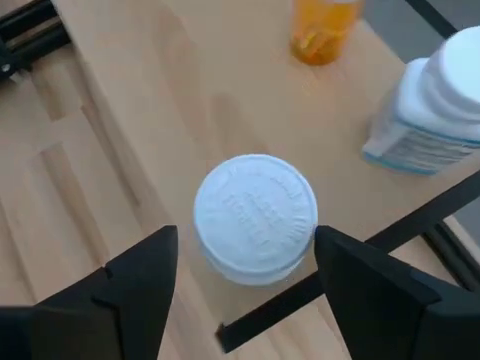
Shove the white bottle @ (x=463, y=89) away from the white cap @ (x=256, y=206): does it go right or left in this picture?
Right
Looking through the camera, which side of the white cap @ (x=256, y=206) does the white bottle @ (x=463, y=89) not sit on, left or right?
Left
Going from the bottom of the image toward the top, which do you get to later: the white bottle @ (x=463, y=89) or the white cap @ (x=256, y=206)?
The white bottle
